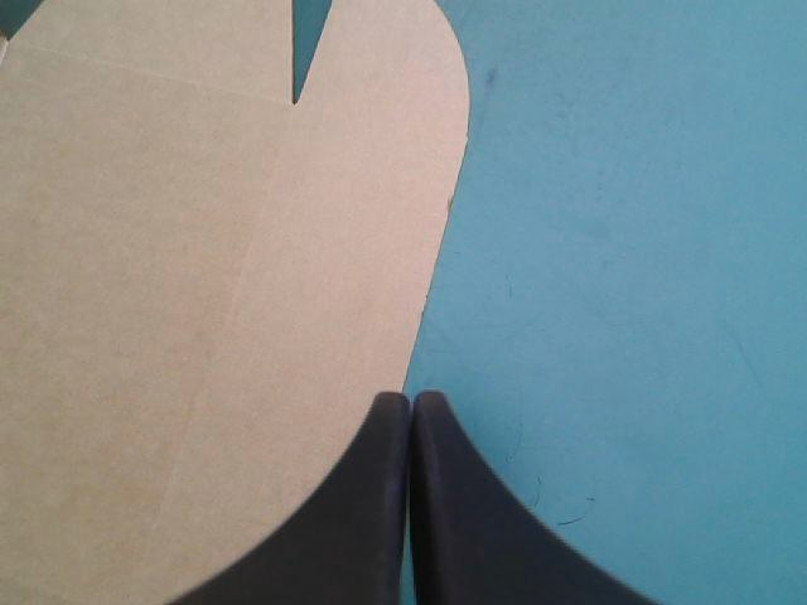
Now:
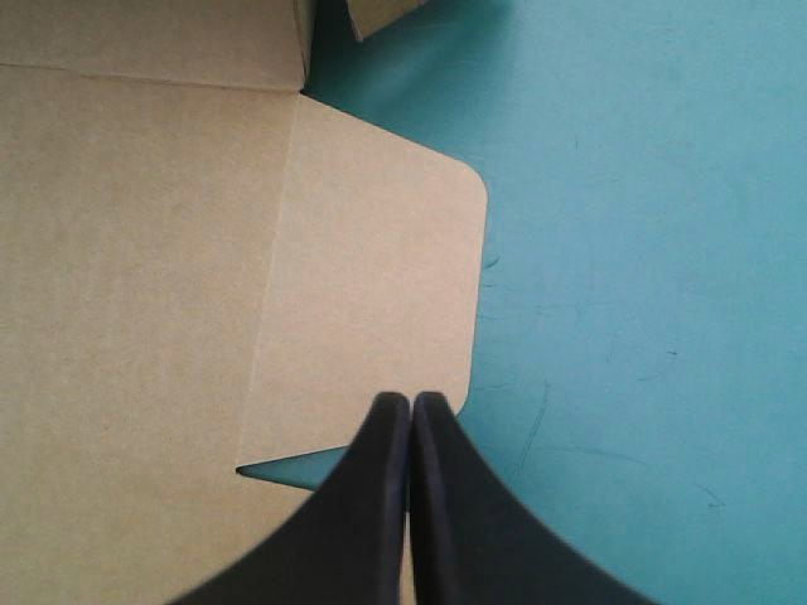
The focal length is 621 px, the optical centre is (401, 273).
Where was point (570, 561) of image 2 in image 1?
on the gripper
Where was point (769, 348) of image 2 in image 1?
[675, 498]
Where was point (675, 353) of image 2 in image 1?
[590, 500]
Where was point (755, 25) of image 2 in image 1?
[672, 191]
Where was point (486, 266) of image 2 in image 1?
hidden
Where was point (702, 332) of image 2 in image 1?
[615, 481]
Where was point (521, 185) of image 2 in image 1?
[457, 335]
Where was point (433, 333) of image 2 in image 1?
hidden
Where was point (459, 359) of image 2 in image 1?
hidden
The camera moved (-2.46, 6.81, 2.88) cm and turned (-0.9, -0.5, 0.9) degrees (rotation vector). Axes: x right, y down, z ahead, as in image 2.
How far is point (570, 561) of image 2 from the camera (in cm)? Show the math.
Match in image 1: it moves with the camera, so can't triangulate
Estimated depth ≈ 6.8 cm
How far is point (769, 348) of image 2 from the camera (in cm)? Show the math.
Match in image 1: (675, 498)
Lens distortion: small
Without the rotation = (675, 498) rotated by (0.9, 0.5, -0.9) degrees = (683, 484)
Shift in y = 484 - 348 = 136 px
Pixels from centre = 484 - 273 = 211 px
Depth = (focal length · move down - pixels from centre · move ahead) / shift = (621 · 6.81 - 211 · 2.88) / 136 = (4229.01 - 607.68) / 136 = 3621.33 / 136 = 26.6 cm
